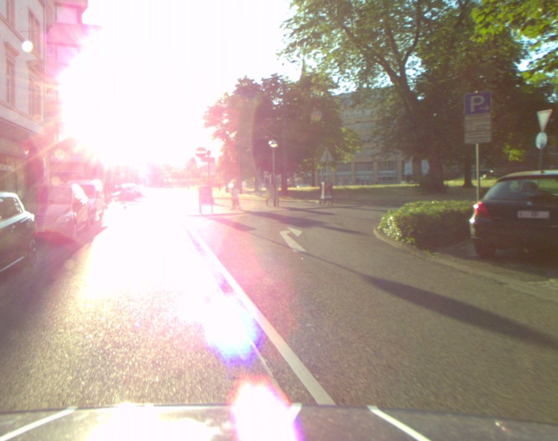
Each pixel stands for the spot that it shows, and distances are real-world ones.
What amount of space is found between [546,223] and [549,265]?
48.9 inches

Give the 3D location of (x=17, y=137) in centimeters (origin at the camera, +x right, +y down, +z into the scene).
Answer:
(-1092, -343, 1590)

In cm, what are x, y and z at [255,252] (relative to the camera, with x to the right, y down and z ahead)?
(-66, 73, 1028)

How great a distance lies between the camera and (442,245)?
11109mm

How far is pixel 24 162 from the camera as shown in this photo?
19.5m

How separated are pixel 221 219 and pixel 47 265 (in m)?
10.4

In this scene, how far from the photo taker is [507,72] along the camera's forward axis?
40.2 meters

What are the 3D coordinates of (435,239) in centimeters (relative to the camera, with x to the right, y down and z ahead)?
(305, 35, 1076)

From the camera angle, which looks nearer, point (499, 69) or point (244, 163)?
point (499, 69)

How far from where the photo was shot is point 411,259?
9.63 meters

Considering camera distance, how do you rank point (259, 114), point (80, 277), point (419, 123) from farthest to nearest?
1. point (259, 114)
2. point (419, 123)
3. point (80, 277)

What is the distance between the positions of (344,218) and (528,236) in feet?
34.2

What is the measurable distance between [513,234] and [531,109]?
33.6 meters

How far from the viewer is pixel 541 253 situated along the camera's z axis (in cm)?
807

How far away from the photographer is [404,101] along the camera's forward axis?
115 feet

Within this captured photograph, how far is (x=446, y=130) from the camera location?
33.4 m

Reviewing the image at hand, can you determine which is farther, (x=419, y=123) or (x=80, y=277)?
(x=419, y=123)

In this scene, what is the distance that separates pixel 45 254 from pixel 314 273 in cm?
620

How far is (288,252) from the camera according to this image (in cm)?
1040

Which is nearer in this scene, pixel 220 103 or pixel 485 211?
pixel 485 211

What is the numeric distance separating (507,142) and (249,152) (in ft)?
90.5

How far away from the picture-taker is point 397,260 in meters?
9.59

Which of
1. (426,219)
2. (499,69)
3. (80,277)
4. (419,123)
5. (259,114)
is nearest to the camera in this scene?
(80,277)
